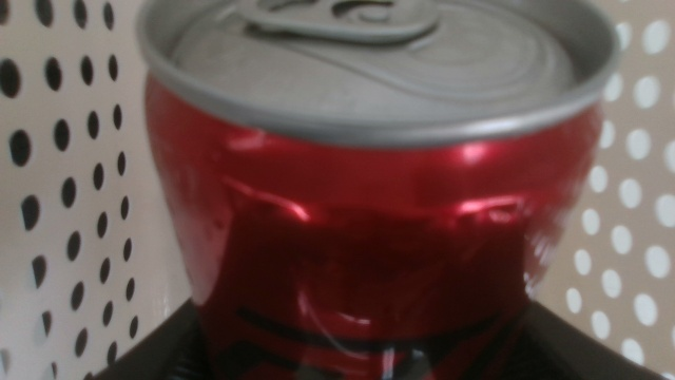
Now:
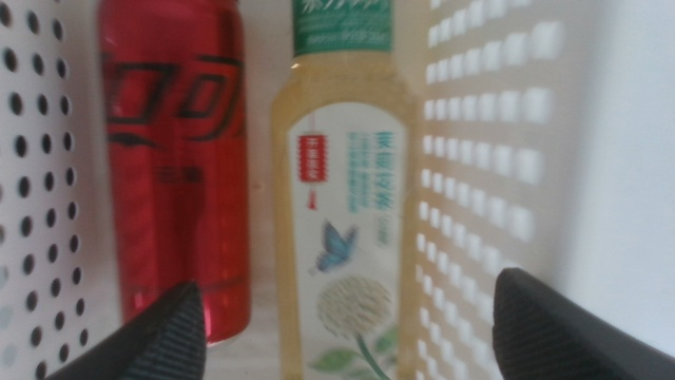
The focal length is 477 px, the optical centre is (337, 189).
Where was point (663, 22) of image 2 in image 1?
out of view
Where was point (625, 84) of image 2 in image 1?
out of view
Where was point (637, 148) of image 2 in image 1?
out of view
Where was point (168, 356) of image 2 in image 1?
on the gripper
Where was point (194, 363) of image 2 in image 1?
on the gripper
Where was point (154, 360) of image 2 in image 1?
on the gripper
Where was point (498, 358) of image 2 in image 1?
on the gripper
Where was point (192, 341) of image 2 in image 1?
on the gripper
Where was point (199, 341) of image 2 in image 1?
on the gripper
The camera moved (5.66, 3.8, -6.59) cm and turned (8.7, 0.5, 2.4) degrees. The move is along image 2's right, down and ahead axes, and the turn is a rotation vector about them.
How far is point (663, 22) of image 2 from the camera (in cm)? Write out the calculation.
Same point in image 1: out of view, so can't triangulate
Estimated depth ≈ 25.0 cm
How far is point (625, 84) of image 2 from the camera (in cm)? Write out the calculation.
Same point in image 1: out of view, so can't triangulate
Estimated depth ≈ 25.3 cm
